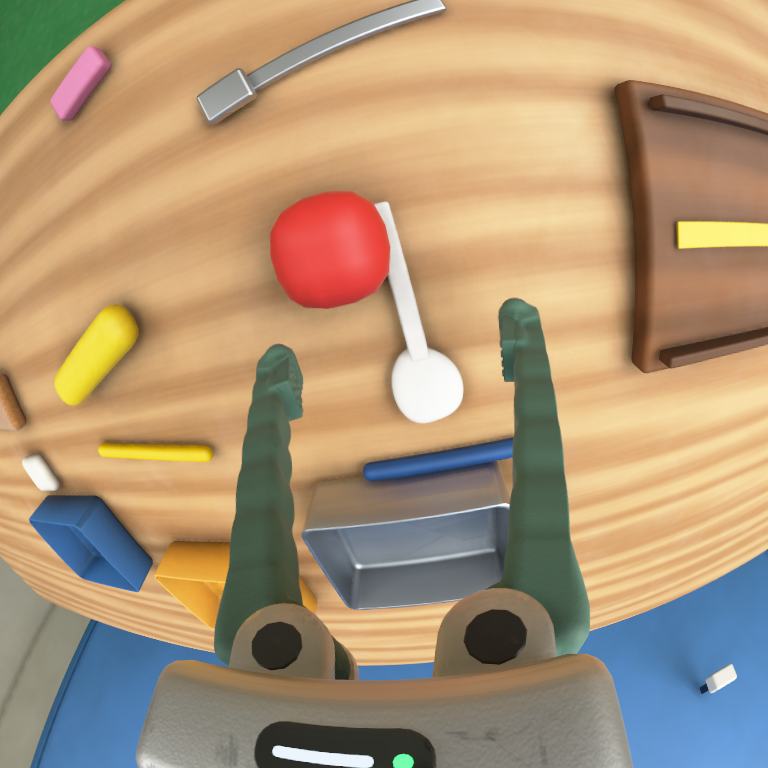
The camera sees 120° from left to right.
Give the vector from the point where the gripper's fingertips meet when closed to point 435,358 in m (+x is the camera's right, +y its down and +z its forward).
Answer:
(0.023, 0.005, 0.033)

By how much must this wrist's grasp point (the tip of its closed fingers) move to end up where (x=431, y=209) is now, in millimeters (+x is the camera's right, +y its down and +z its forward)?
(19, -71, 2)

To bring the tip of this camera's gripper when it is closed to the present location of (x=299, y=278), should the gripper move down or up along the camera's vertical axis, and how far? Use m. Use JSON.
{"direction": "up", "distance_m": 0.025}

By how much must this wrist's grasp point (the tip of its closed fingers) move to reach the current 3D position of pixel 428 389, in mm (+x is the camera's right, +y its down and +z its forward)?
(20, 23, 38)

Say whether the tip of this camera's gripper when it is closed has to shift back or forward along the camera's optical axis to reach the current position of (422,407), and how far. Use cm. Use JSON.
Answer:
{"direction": "forward", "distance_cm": 4.3}

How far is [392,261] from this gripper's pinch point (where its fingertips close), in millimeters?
45

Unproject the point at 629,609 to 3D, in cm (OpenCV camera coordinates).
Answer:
(38.4, 35.3, 40.3)

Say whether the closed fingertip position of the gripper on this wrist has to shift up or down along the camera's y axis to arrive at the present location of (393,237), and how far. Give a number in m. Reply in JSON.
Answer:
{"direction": "up", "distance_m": 0.056}

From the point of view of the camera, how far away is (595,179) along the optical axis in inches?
6.21

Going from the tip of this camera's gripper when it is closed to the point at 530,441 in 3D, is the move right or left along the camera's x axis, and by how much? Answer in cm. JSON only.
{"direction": "right", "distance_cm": 2.9}

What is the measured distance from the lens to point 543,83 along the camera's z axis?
0.441 ft

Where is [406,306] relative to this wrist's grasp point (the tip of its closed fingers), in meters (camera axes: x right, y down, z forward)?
(0.006, -0.022, 0.020)

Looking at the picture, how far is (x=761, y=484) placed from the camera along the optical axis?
0.28m

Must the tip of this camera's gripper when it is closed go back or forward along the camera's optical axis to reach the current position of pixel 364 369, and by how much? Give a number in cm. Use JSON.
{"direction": "forward", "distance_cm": 4.8}

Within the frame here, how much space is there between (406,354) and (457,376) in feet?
0.11

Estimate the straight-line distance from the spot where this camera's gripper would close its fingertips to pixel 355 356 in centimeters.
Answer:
5.0

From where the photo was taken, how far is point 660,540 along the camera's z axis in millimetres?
312

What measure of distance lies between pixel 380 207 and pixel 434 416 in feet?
0.41

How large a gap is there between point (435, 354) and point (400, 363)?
21 mm

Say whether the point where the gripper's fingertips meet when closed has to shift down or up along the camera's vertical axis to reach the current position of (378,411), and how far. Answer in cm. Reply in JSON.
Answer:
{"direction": "down", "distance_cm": 3.7}
